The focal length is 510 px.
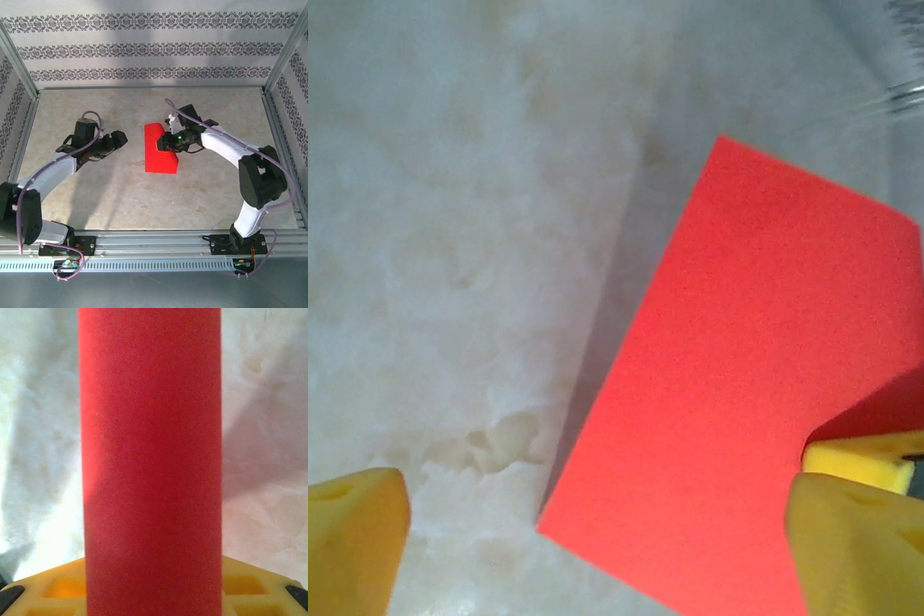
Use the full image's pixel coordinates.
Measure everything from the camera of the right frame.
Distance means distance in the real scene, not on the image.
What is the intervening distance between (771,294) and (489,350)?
12.5 centimetres

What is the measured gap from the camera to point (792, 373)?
0.205 metres

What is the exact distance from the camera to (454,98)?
220mm

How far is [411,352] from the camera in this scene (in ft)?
0.662

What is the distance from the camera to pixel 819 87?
524 millimetres

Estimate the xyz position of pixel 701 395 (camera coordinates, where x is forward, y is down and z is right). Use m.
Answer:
(0.212, 0.037, 0.035)

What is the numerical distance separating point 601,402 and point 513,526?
0.076 meters

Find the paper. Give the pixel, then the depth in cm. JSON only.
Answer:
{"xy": [755, 411], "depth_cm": 20.9}

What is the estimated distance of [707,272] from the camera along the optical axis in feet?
0.673

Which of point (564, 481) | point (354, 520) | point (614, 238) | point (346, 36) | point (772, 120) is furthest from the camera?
point (772, 120)

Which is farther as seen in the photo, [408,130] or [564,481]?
[564,481]

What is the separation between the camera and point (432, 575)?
20.4 centimetres

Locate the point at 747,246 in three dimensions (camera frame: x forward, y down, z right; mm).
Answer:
(203, -25, 52)

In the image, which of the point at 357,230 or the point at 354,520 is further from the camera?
the point at 357,230

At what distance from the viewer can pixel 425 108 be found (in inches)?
8.28

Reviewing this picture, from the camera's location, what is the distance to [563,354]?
0.855ft

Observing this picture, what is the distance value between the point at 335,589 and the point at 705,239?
0.553 ft

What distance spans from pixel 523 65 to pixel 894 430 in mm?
235
